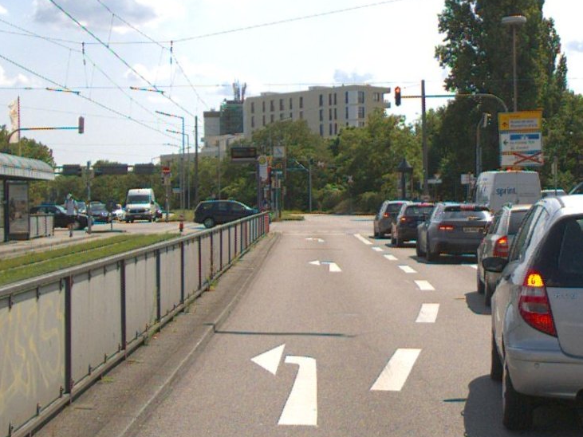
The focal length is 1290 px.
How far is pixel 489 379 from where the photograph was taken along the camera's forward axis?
37.4 feet

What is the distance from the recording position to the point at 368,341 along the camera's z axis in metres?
14.3

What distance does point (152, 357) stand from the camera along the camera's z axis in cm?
1191

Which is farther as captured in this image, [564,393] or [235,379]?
[235,379]

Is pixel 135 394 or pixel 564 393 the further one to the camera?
pixel 135 394

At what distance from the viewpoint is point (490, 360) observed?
12.3m

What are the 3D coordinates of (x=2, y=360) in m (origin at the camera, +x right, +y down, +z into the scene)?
(-1.57, 0.73, 7.08)

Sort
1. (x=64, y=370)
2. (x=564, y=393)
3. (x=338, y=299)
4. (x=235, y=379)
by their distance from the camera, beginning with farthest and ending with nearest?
(x=338, y=299) > (x=235, y=379) > (x=64, y=370) > (x=564, y=393)

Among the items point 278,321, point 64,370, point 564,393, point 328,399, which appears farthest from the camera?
point 278,321

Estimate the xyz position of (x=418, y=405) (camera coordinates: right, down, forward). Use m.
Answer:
(0.97, 1.36, 9.80)

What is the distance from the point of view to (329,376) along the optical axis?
11.5 meters

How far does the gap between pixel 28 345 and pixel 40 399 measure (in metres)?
0.50

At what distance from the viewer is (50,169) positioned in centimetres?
4904

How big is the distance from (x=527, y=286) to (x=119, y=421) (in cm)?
281

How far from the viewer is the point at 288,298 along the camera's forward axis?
66.8 feet

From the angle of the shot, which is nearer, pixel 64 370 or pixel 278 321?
pixel 64 370

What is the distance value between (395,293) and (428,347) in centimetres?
787

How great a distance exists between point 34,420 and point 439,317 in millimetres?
9864

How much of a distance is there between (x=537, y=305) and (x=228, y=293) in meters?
12.4

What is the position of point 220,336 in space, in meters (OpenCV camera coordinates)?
(-0.81, 1.28, 14.69)

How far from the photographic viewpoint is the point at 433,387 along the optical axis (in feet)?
35.1

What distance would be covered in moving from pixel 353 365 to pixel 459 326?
13.2 ft

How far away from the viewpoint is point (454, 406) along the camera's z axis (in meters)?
9.94
